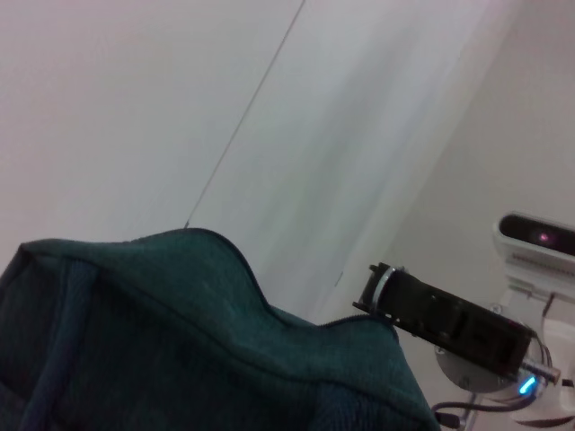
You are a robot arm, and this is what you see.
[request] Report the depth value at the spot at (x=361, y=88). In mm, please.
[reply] Close to 939mm.
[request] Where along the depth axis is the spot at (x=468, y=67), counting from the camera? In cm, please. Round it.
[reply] Somewhere near 148cm.
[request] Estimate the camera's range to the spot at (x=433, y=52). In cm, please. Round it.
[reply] About 117cm.
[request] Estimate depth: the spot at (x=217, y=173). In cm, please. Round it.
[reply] I'd estimate 69cm.
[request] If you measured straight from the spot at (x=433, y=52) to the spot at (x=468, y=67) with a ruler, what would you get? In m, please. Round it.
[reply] Best guess: 0.36m.
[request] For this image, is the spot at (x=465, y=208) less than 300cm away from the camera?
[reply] Yes
